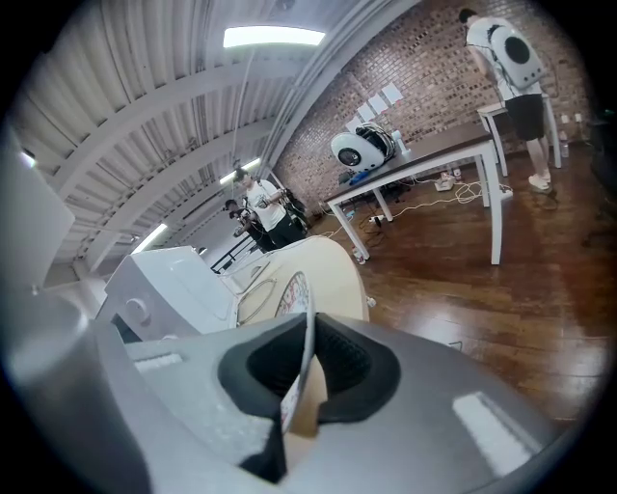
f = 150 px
Out of the spot at (x=425, y=186) and the spot at (x=335, y=307), closest to the camera is the spot at (x=335, y=307).
Of the spot at (x=368, y=235) and the spot at (x=276, y=110), the more remote from the camera is the spot at (x=276, y=110).
The spot at (x=200, y=159) appears at a camera distance of one hundred ninety-eight centimetres.
Measured from the camera, the spot at (x=380, y=288) is one hundred centimetres away.
The spot at (x=376, y=221) is at a depth of one hundred sixty-four centimetres.
